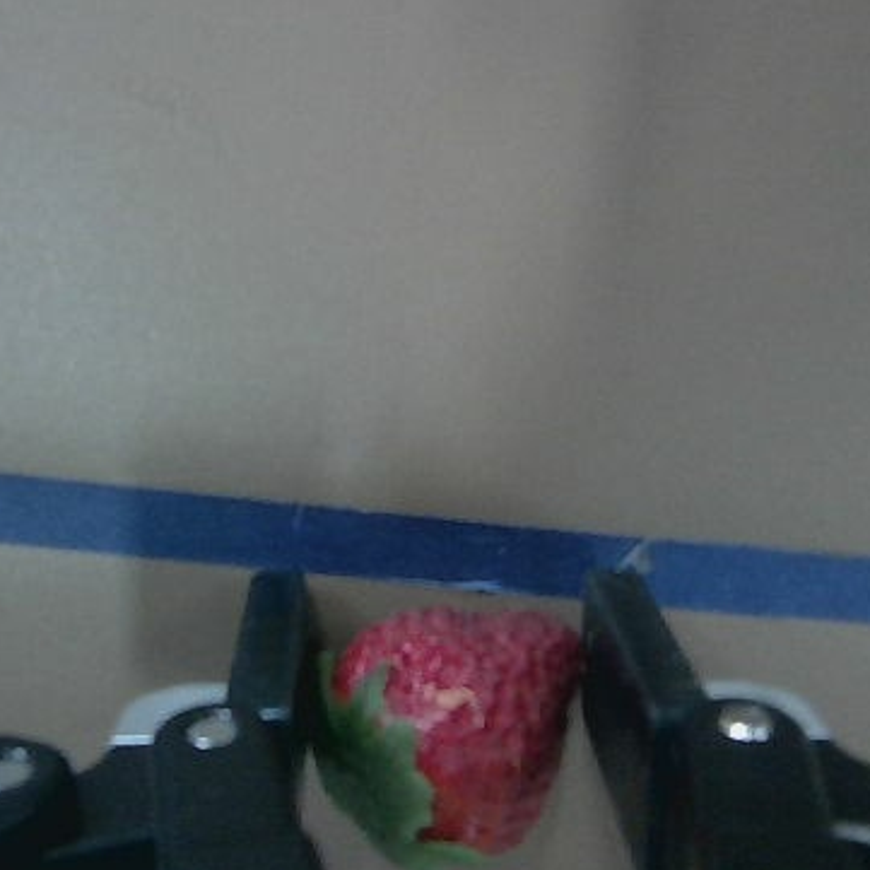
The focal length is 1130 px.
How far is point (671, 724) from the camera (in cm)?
11.1
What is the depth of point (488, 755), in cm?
12.7
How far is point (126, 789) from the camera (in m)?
0.105
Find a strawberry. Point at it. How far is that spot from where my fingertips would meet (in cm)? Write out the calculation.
Where the fingertips would meet: pixel (447, 650), depth ≈ 15.9 cm
Strawberry: pixel (447, 700), depth ≈ 12.8 cm
Ahead = object depth − fingertip depth = 12.8 − 15.9 = -3.1 cm
Right of the fingertips ≈ -0.2 cm
Down from the fingertips ≈ -0.2 cm
Total distance = √(ahead² + right² + down²) = √((-3.1)² + (-0.2)² + (-0.2)²) = 3.1 cm
